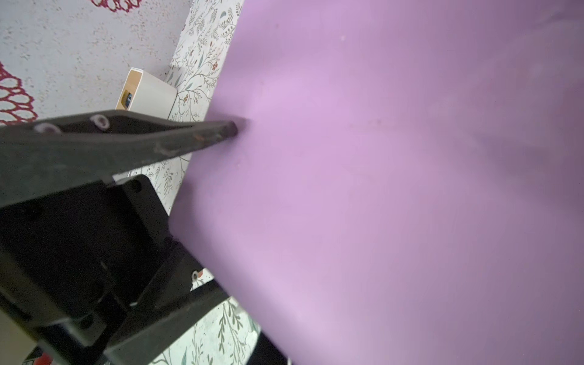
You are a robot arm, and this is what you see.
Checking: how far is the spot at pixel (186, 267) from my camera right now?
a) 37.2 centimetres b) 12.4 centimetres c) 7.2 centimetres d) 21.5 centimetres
b)
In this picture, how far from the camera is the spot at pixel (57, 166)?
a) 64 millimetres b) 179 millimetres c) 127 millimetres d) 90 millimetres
a)
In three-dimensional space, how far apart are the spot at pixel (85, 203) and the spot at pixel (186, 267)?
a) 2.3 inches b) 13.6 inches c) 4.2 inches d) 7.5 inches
a)
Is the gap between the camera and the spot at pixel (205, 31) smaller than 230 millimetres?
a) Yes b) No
b)
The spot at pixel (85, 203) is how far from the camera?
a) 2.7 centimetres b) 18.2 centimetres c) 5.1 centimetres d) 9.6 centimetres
d)
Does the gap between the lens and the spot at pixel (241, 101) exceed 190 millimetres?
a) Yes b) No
b)
